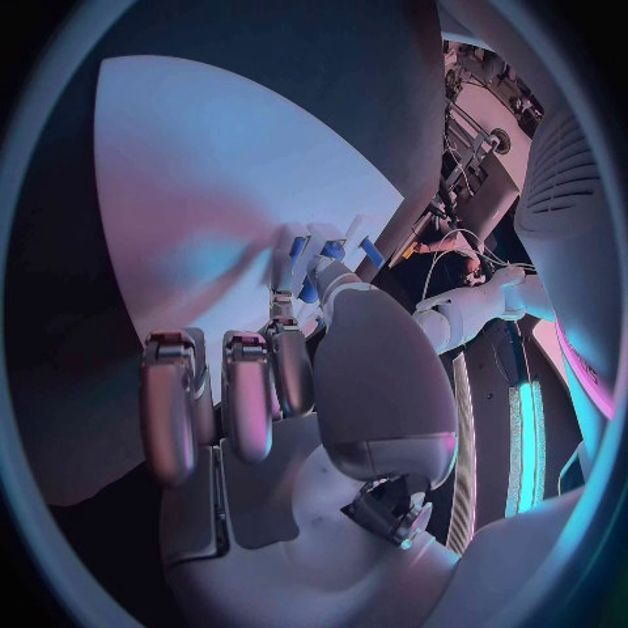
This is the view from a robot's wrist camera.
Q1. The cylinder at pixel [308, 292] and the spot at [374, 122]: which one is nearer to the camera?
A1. spot at [374, 122]

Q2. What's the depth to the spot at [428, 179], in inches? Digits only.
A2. 12.5

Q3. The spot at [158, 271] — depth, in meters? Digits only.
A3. 0.072

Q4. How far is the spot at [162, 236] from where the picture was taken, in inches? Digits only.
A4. 2.5

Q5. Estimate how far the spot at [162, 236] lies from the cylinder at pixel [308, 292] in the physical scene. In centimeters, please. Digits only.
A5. 13.9

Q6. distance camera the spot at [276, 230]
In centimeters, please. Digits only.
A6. 12.2

